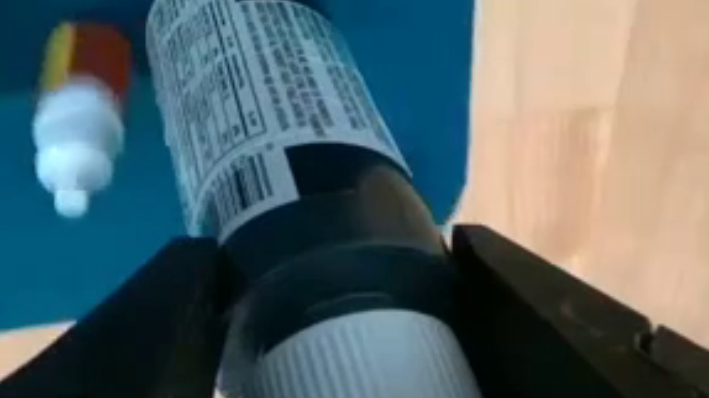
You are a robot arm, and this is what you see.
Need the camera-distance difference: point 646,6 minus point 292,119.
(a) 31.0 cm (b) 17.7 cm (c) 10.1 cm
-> c
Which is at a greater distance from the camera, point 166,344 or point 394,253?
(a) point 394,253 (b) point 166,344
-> a
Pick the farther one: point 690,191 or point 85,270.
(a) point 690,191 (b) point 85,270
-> a
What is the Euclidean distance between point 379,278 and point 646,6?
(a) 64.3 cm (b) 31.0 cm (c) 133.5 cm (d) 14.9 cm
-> d
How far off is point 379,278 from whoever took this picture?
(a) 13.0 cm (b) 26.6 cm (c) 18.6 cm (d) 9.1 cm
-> d
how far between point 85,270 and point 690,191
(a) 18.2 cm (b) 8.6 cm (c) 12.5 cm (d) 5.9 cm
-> a
